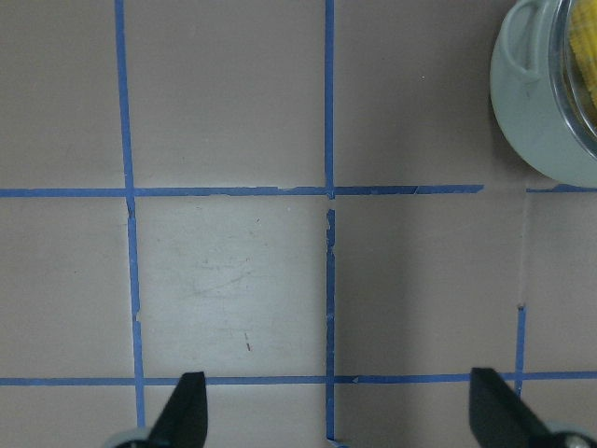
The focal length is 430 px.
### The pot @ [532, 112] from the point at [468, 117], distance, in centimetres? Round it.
9 cm

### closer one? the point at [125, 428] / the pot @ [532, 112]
the pot @ [532, 112]

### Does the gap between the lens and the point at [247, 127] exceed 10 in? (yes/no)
yes

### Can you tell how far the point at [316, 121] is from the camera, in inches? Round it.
20 in

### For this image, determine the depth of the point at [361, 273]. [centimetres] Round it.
54 cm

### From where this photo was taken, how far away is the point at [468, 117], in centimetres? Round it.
51 cm

